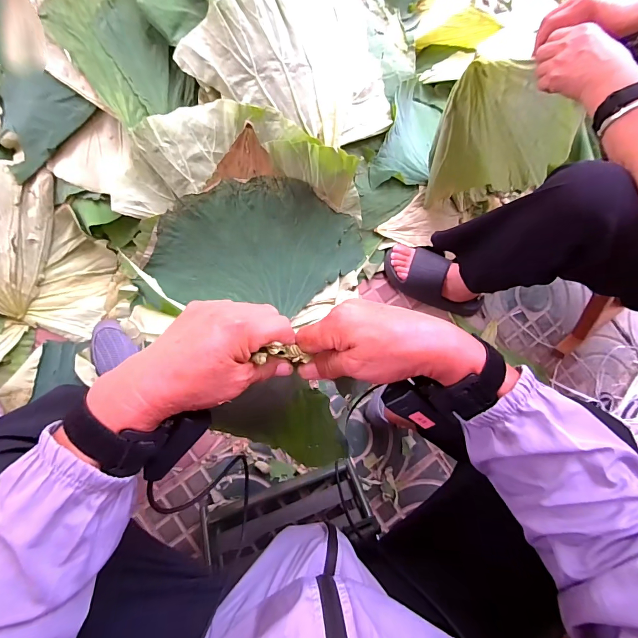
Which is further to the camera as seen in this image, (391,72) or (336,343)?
(391,72)

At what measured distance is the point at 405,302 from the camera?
871 millimetres

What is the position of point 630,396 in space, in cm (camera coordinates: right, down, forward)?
(78.8, 19.5, 88.3)

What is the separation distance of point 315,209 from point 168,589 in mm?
678

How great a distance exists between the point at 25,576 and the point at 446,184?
93.0cm

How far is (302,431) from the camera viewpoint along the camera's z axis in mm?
514

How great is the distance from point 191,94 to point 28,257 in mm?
479

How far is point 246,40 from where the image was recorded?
60.1 cm

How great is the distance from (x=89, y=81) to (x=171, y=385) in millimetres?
690

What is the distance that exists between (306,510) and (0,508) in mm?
660

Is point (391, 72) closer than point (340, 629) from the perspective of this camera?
No

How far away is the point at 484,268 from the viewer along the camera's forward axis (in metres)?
0.642

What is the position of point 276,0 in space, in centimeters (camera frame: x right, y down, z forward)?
(-7.3, -54.4, 59.8)

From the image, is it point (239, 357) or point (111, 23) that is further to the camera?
point (111, 23)

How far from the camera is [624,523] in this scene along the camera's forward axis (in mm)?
258

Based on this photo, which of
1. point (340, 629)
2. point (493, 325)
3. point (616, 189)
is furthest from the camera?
point (493, 325)

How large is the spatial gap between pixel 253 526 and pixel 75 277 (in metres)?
0.674

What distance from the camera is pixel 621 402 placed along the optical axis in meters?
0.878

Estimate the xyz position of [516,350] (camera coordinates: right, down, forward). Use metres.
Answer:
(0.505, 0.080, 0.894)

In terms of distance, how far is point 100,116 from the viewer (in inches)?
26.30

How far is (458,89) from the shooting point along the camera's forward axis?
2.181 feet

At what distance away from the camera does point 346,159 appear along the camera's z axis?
2.248ft

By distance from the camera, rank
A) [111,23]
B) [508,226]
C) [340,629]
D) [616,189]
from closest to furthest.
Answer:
[340,629] → [616,189] → [508,226] → [111,23]
